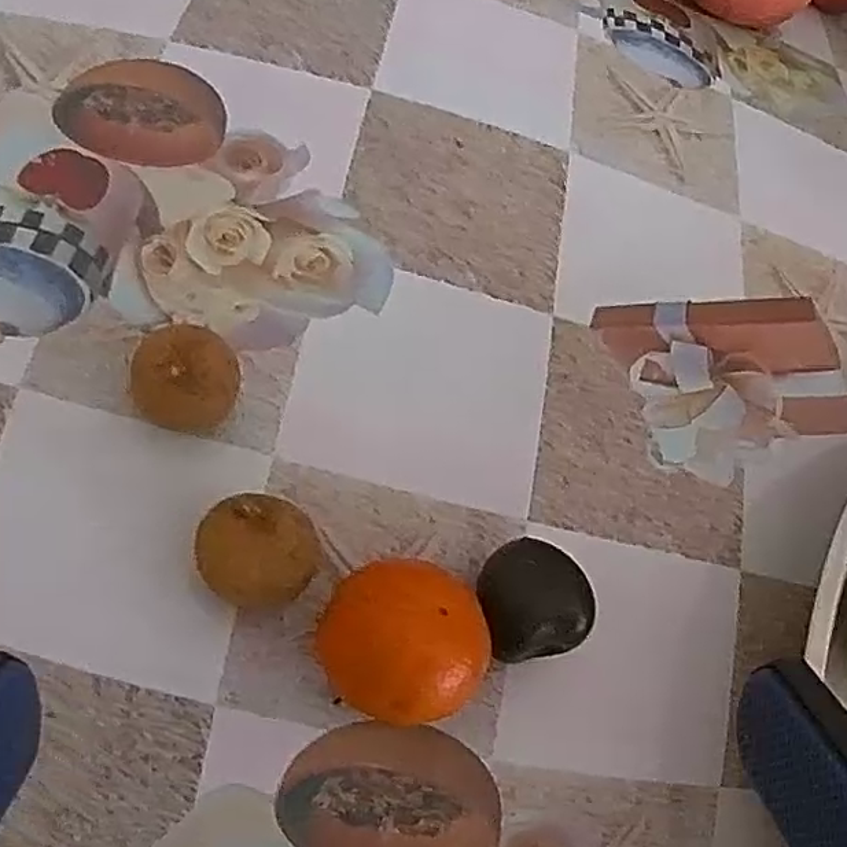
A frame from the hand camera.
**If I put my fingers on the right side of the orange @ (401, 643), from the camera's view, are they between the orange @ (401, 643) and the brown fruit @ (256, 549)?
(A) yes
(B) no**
B

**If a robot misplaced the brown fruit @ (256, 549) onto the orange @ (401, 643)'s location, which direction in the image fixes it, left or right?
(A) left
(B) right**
A

